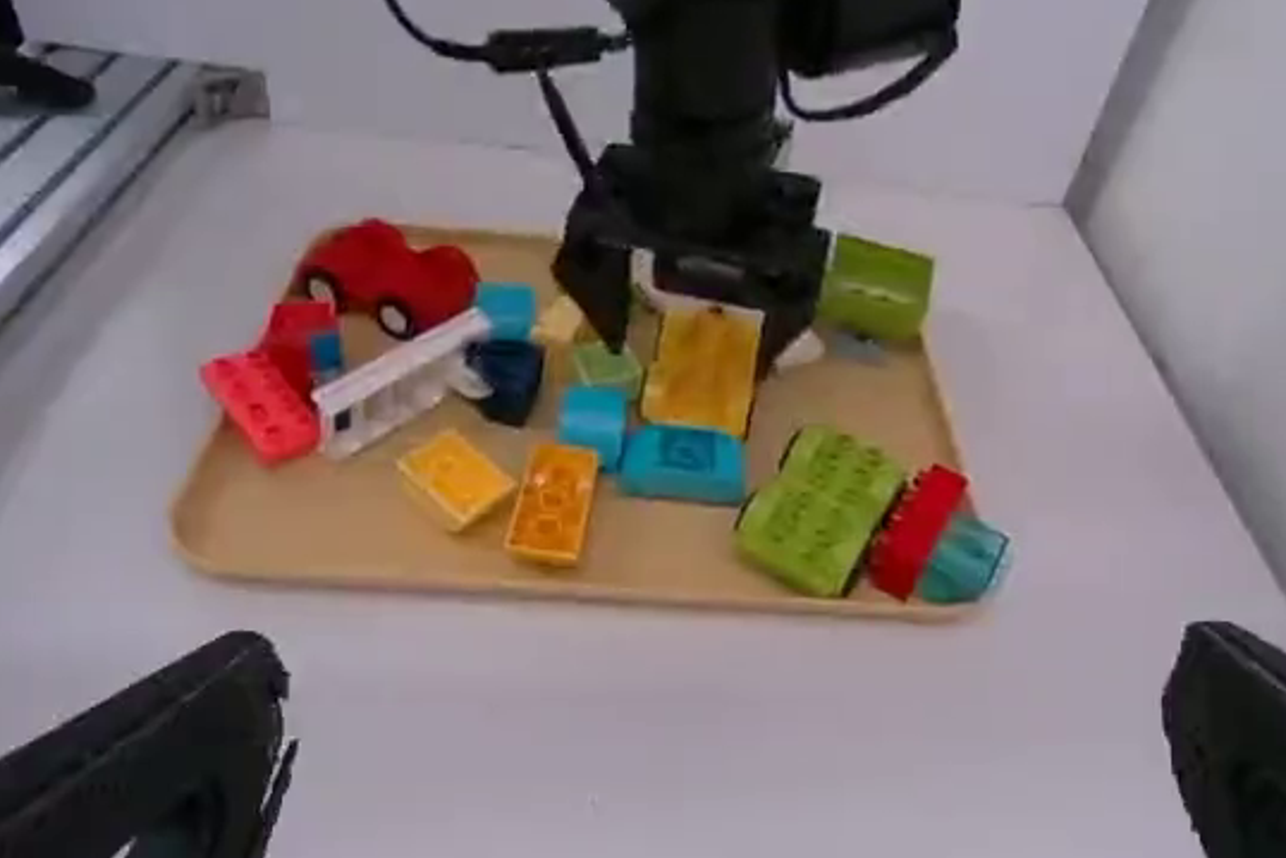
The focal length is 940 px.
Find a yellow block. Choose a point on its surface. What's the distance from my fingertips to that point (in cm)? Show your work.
Where the fingertips would meet: at (731, 680), depth ≈ 9.5 cm
Yellow block: at (448, 474), depth ≈ 43.5 cm
Forward = object depth - fingertip depth = 43.5 - 9.5 = 34.0 cm
Right of the fingertips ≈ -12.9 cm
Down from the fingertips ≈ 2.9 cm
Total distance = √(forward² + right² + down²) = √(34.0² + (-12.9)² + 2.9²) = 36.5 cm
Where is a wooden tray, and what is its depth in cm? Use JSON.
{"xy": [304, 522], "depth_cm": 42.7}
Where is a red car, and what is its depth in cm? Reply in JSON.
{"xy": [364, 266], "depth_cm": 53.0}
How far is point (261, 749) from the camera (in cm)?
9.2
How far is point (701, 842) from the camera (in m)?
0.35
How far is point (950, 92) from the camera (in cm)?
70.9
